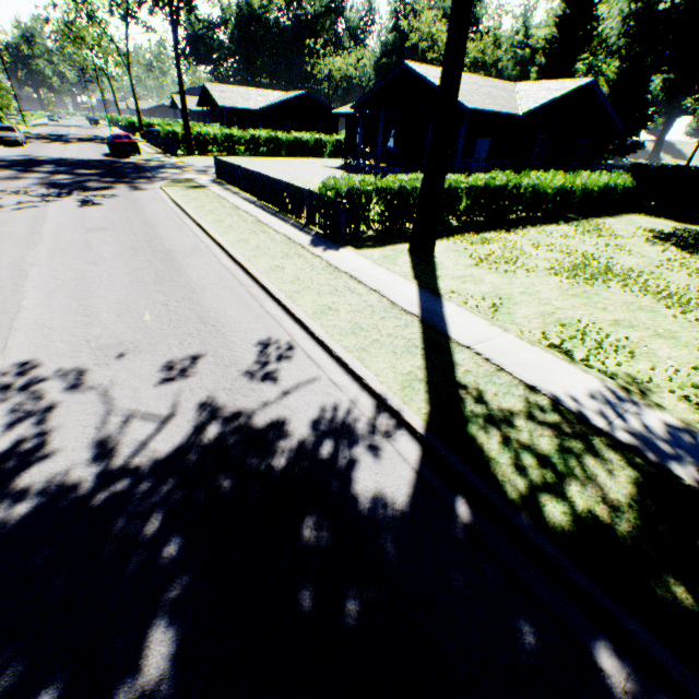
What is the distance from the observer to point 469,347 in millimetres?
6090

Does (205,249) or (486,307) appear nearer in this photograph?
(486,307)

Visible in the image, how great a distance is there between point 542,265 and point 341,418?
30.4 ft

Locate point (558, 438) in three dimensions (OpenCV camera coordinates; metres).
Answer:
(2.59, 1.10, 4.34)

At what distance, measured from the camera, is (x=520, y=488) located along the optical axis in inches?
145

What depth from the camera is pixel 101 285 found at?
756 centimetres

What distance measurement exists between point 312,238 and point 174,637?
10541 millimetres

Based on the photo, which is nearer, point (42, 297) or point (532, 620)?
point (532, 620)

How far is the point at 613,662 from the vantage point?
2.58 m

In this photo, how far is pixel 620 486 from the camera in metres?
3.78

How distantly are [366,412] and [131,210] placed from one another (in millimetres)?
13994

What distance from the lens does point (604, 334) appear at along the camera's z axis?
7.04 meters

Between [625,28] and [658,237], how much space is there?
2290 cm

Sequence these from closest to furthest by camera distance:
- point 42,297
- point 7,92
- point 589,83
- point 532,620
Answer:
point 532,620, point 42,297, point 589,83, point 7,92

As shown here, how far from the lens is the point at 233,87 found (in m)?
42.9

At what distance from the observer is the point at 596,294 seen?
29.3ft

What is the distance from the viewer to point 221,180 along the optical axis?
21.0 metres

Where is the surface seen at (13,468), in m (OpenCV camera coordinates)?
(-3.49, 1.23, 3.63)

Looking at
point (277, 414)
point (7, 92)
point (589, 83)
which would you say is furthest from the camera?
point (7, 92)

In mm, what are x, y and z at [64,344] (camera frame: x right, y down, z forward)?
(-4550, -79, 5590)

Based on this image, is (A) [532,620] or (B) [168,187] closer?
(A) [532,620]

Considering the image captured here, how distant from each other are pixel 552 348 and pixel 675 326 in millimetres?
3643

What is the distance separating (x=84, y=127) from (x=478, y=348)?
340ft
